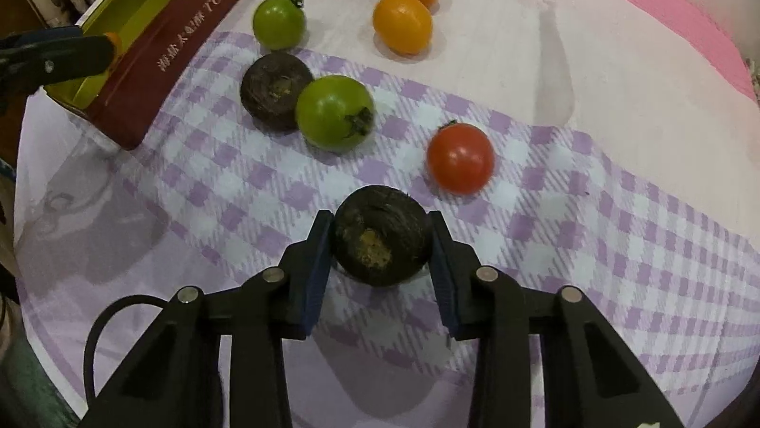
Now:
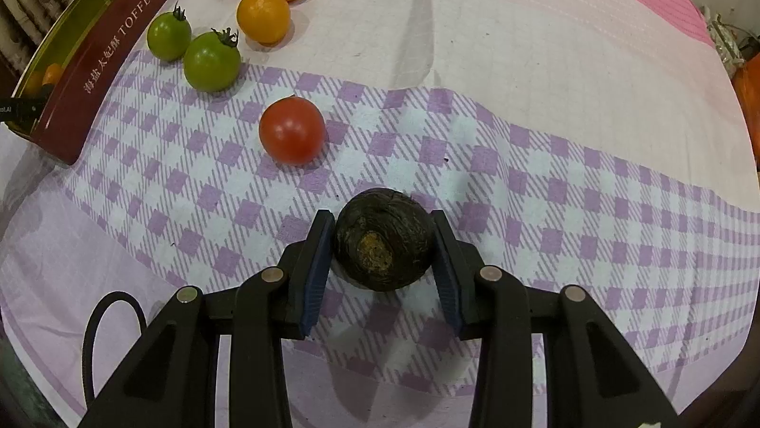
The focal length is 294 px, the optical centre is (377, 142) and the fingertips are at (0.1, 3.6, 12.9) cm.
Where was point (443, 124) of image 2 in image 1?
[586, 164]
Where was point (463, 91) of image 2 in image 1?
[594, 135]
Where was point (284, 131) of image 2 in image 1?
[459, 159]
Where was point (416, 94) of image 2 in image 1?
[562, 133]
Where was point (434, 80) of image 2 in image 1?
[577, 122]
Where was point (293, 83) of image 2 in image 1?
[441, 103]
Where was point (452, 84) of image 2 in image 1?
[588, 128]
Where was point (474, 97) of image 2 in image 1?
[599, 142]
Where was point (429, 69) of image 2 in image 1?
[572, 111]
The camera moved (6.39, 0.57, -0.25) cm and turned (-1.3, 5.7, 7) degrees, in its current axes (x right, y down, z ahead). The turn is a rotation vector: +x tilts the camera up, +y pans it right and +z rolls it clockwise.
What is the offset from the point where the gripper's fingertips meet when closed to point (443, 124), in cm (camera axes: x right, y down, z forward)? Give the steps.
Match in image 1: (586, 164)
Lens distortion: too large to triangulate
Estimated depth ≈ 13.7 cm
Right of the camera = (x - centre x) × depth / focal length = (443 - 377) × 13.7 / 294 = 3.1 cm
Down from the camera = (y - centre y) × depth / focal length = (124 - 142) × 13.7 / 294 = -0.8 cm
From the fingertips = (right, down, depth) - fingertips = (3.1, -0.8, 13.7) - (0.1, 3.6, 12.9) = (3.0, -4.4, 0.8) cm
Between the fingers? no
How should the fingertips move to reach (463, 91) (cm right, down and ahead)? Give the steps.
Match in image 1: (594, 135)
Lens distortion: too large to triangulate
Estimated depth ≈ 14.7 cm
Right of the camera ≈ 4.4 cm
Down from the camera ≈ -2.7 cm
From the fingertips = (right, down, depth) - fingertips = (4.4, -2.7, 14.7) - (0.1, 3.6, 12.9) = (4.3, -6.3, 1.8) cm
Between the fingers? no
